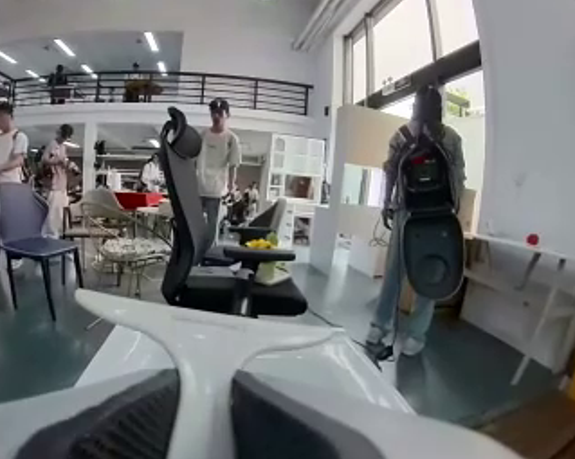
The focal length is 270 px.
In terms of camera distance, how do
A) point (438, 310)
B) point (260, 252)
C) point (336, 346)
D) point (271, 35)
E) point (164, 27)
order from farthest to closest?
point (271, 35), point (164, 27), point (438, 310), point (260, 252), point (336, 346)

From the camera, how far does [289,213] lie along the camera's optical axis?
15.232 feet

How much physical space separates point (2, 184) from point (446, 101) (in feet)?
14.591

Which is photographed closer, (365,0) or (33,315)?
(33,315)

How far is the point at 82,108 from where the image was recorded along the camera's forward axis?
4.293m

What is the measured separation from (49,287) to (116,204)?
1.040m

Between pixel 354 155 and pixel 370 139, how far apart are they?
0.933ft

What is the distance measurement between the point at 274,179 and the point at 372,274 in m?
2.279

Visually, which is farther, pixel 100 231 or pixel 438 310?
pixel 438 310

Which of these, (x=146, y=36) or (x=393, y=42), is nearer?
(x=393, y=42)

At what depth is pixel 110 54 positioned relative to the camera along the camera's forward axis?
4600 mm

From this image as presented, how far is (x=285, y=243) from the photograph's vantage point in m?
4.525

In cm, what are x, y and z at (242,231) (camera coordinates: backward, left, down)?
(-143.0, 23.4, 0.9)

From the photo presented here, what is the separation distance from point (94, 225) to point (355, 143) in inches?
109.11

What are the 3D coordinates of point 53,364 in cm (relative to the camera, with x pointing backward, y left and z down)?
(-85.7, 102.7, 63.9)

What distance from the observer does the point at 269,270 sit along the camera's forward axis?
3.989 ft

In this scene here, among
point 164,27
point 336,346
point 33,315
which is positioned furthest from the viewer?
point 164,27

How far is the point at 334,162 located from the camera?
3222mm

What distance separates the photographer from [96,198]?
197.4 cm

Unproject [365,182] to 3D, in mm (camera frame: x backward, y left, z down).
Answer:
(-3436, -963, -570)

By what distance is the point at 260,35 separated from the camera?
538.9 cm

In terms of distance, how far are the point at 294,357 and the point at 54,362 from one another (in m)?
1.133

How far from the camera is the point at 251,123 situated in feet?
18.010
